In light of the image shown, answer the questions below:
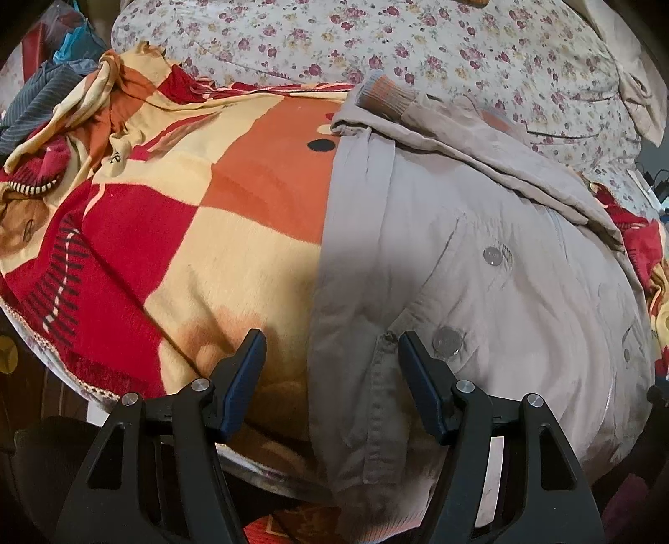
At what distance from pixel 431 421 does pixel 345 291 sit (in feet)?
0.26

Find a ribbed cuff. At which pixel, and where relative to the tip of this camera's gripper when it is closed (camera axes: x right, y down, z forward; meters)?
(385, 94), offset (0.055, -0.218, 0.083)

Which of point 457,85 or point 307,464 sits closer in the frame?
point 307,464

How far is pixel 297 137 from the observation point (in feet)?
0.77

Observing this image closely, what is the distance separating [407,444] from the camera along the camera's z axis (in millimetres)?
95

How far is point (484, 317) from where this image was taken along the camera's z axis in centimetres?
12.2

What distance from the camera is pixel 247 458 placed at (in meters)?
0.10

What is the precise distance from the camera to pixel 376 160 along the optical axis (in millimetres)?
192

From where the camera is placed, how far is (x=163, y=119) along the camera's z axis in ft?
1.00

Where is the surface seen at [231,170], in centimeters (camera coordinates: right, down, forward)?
(-8.4, -8.8, 19.3)

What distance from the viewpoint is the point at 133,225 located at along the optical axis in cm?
14.9

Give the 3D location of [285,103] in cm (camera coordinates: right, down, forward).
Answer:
(-6.8, -25.1, 31.6)

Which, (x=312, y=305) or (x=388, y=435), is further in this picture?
(x=312, y=305)

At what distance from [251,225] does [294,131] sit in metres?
0.14

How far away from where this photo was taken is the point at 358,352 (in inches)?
4.53

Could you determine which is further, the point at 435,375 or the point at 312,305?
the point at 312,305

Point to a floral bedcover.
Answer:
(418,46)

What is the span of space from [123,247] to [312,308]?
0.14m

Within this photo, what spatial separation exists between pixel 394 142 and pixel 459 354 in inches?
7.69

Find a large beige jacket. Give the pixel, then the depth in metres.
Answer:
(481, 268), 0.142 metres
